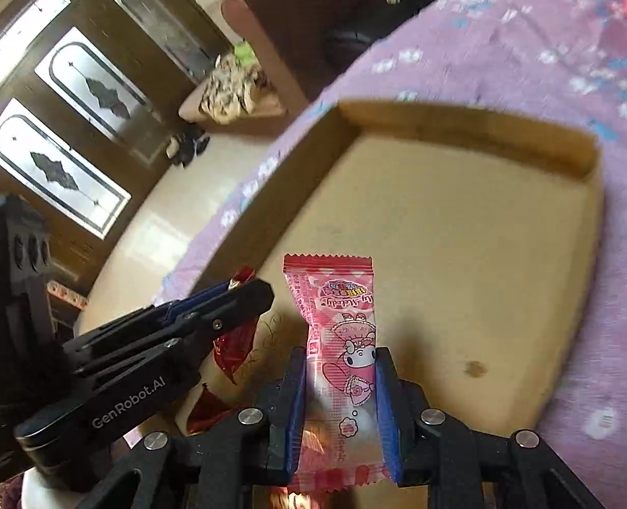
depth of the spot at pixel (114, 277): 2.41 m
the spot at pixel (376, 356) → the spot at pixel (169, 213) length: 2.48 m
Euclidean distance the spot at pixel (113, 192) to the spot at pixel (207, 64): 1.54 m
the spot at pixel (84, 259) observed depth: 2.55 m
